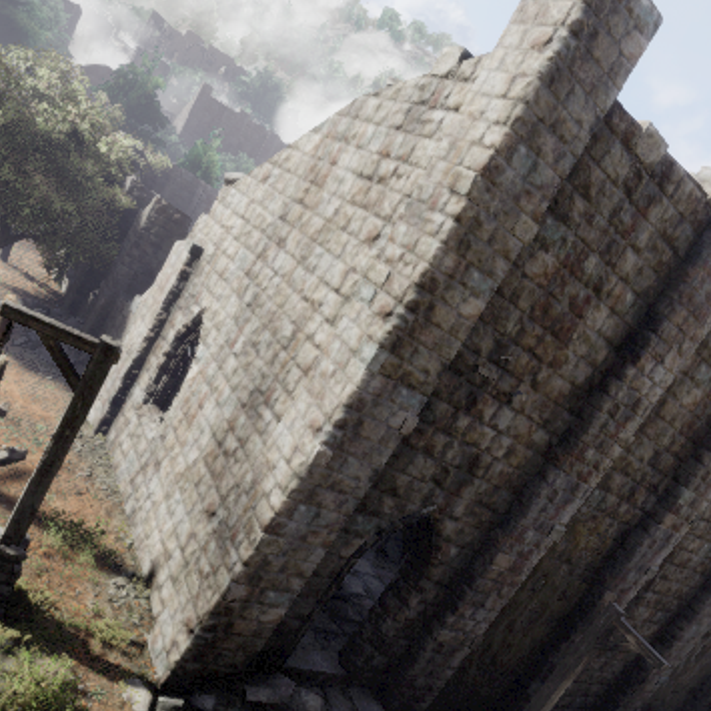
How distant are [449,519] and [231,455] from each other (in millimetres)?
4289

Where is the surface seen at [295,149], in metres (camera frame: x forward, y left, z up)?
(14.94, 1.30, 4.46)

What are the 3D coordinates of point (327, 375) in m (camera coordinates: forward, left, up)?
(9.95, 0.42, -0.35)

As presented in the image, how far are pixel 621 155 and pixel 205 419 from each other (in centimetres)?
910

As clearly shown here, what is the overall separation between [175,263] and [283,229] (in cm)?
485

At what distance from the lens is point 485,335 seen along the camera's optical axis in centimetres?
1040

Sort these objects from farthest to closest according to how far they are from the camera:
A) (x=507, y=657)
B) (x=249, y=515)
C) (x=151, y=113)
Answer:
(x=151, y=113) → (x=507, y=657) → (x=249, y=515)

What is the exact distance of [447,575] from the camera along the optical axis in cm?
1242

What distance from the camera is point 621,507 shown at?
13993 millimetres

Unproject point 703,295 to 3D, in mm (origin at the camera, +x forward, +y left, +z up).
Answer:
(11562, -6297, 1040)

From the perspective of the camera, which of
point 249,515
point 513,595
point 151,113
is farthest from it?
point 151,113

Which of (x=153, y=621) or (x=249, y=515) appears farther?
(x=153, y=621)

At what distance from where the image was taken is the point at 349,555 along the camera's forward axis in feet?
36.4

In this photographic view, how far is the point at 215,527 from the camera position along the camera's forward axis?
446 inches

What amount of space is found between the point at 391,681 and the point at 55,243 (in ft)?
56.4

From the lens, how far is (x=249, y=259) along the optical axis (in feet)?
48.7

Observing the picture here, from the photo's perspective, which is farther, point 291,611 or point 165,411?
point 165,411

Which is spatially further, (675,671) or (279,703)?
(675,671)

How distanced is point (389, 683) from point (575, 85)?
37.4 feet

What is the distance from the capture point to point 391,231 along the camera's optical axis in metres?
10.0

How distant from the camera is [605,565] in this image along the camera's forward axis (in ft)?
48.3

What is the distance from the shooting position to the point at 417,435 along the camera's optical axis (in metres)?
10.7

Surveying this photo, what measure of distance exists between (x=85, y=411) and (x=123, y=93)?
45.5 metres
